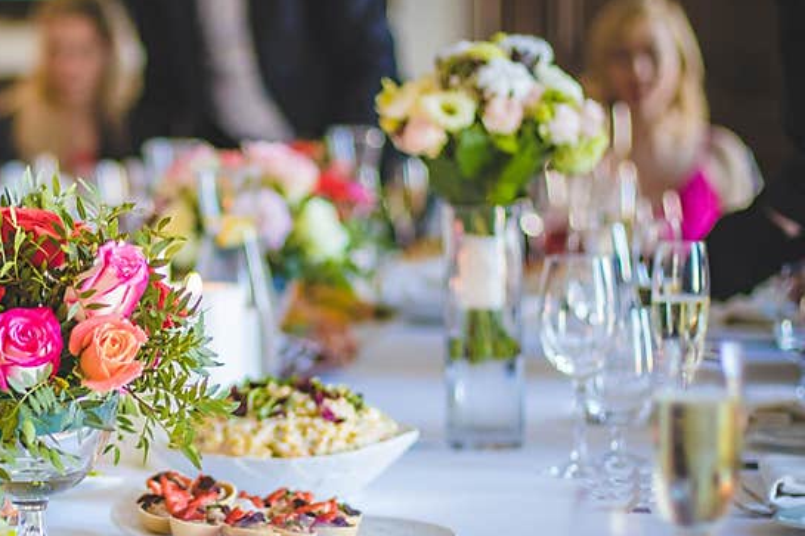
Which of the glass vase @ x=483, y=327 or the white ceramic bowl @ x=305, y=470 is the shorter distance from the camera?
white ceramic bowl
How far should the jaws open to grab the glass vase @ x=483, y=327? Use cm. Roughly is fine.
7
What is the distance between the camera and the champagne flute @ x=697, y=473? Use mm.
1473
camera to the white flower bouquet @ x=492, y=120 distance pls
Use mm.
2471
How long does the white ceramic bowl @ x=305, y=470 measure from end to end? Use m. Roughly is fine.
0.20
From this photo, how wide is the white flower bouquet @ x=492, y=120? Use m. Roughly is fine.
0.22
